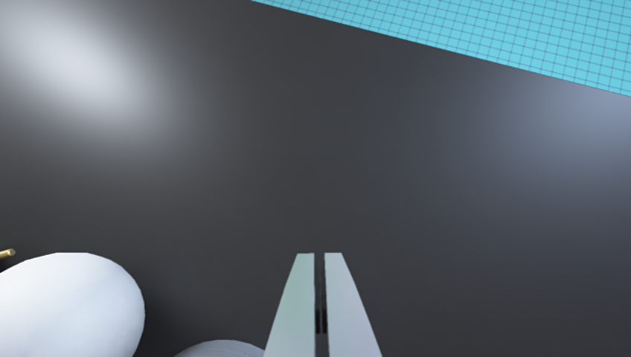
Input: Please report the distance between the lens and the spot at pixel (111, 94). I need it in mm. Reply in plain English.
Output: The camera sees the spot at pixel (111, 94) at a depth of 218 millimetres.
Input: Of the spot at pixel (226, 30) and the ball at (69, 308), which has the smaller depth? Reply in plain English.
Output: From the camera's viewpoint, the closer of the spot at pixel (226, 30) and the ball at (69, 308) is the ball at (69, 308).
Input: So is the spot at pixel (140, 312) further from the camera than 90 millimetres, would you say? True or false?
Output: True.
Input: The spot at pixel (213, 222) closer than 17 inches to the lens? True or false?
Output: True.
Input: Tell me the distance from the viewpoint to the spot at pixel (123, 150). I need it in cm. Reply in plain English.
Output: From where the picture was taken, the spot at pixel (123, 150) is about 20.6 centimetres away.
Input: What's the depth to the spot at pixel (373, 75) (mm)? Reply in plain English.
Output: The spot at pixel (373, 75) sits 205 millimetres from the camera.
